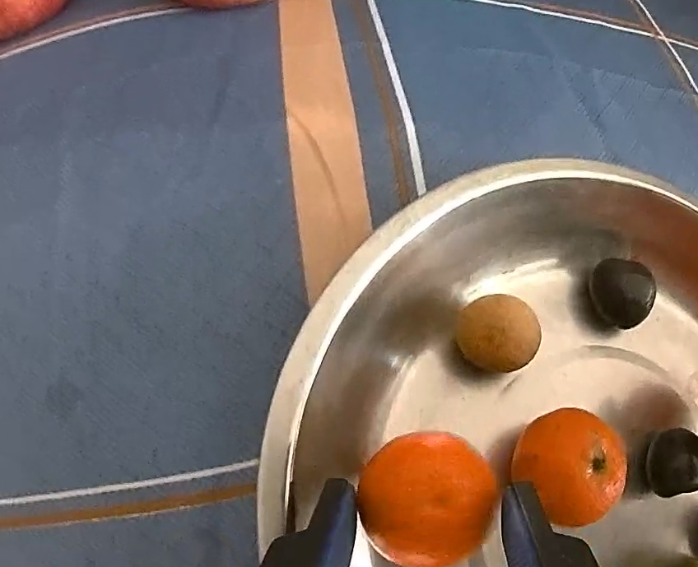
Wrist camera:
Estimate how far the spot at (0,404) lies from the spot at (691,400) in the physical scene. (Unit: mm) 261 millimetres
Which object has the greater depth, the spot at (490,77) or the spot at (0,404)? The spot at (490,77)
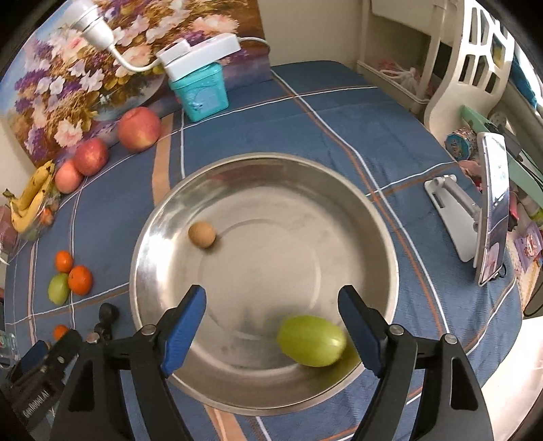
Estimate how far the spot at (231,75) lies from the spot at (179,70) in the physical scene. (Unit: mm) 129 millimetres
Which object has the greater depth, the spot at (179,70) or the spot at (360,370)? The spot at (179,70)
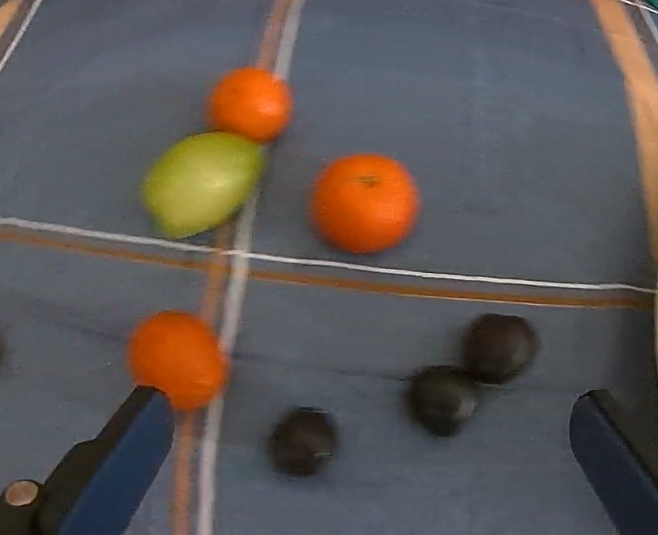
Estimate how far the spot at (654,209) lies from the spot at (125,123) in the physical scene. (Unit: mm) 271 millimetres
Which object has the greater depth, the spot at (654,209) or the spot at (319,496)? The spot at (654,209)
